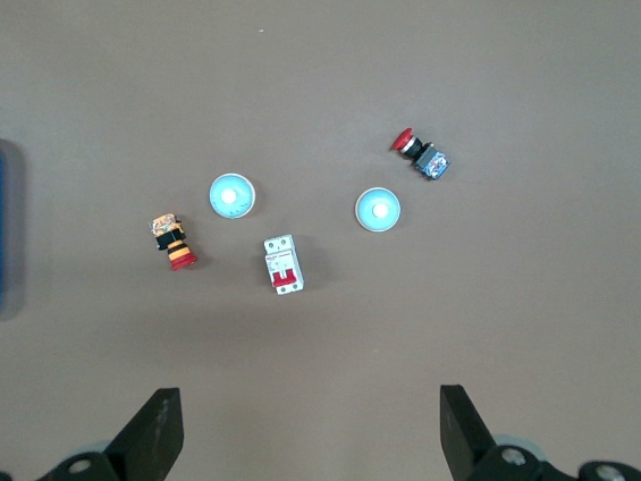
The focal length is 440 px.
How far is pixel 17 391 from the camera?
2.228 feet

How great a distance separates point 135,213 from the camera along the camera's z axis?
25.41 inches

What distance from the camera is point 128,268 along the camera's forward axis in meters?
0.66

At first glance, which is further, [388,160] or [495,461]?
[388,160]

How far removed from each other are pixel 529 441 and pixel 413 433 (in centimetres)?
18.6

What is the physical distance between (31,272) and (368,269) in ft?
1.62

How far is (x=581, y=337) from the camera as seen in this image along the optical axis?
2.165 ft

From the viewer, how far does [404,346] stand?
2.181 ft

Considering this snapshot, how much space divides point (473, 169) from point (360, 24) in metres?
0.26

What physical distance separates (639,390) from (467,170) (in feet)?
1.47

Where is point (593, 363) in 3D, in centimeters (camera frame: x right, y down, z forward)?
(42.7, 19.3, 66.5)

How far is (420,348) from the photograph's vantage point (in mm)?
665

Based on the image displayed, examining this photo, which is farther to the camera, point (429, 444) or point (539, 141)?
point (429, 444)

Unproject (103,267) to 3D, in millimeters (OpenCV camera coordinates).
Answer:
(-317, 39, 655)

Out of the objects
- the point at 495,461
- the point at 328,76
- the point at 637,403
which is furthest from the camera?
the point at 637,403

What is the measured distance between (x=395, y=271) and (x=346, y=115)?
0.24 meters

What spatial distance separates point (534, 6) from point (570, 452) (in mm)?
684

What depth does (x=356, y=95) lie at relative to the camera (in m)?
0.62

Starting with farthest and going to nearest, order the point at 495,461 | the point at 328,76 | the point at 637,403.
the point at 637,403, the point at 328,76, the point at 495,461

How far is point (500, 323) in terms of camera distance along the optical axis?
2.161ft

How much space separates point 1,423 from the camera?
0.69m

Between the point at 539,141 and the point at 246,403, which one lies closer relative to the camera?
the point at 539,141

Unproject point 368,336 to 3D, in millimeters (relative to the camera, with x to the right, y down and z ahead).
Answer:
(72, 145, 663)
